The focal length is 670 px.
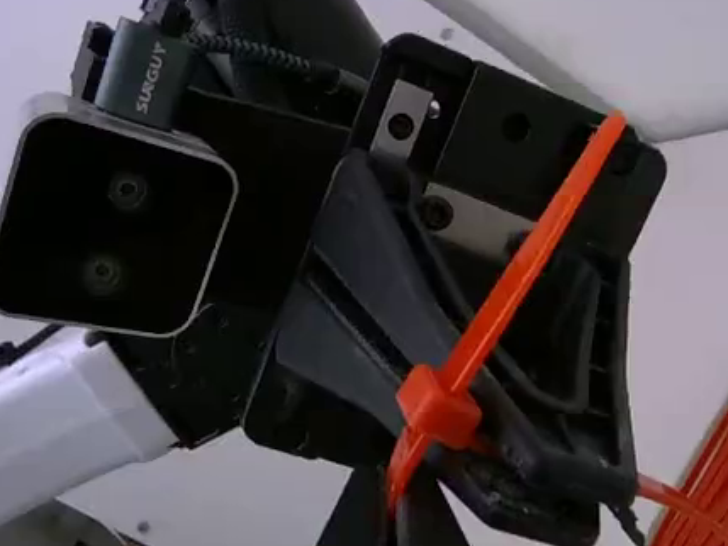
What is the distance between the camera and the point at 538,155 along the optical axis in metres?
0.14

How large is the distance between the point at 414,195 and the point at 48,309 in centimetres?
7.4

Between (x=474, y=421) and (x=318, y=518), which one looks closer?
(x=474, y=421)

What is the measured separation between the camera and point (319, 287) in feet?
0.44

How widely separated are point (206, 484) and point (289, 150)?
0.80 meters

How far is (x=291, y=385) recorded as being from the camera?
15.2 cm

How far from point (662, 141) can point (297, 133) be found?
84.7cm

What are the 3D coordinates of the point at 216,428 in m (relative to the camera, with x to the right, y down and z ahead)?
(-0.052, 0.055, 0.240)

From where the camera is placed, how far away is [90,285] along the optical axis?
134mm

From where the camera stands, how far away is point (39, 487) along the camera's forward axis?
0.26 metres

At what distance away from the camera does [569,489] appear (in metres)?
0.08

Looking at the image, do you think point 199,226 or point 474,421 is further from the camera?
point 199,226

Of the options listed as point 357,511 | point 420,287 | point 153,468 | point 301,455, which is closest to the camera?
point 357,511

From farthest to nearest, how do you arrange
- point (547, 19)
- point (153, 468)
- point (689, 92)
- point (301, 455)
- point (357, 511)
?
point (153, 468) → point (547, 19) → point (689, 92) → point (301, 455) → point (357, 511)

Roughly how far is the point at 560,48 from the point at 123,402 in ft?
2.46

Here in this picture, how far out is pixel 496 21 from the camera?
0.86 metres

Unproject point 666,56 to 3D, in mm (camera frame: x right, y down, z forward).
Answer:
(328, -235, 701)

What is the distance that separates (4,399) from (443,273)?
8.15 inches

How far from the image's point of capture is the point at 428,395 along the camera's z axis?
81 millimetres

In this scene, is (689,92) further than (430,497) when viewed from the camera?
Yes

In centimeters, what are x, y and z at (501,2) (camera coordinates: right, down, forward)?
(17.2, -33.8, 81.5)

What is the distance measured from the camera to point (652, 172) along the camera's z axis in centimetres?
14.1

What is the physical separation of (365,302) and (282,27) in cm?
12.0
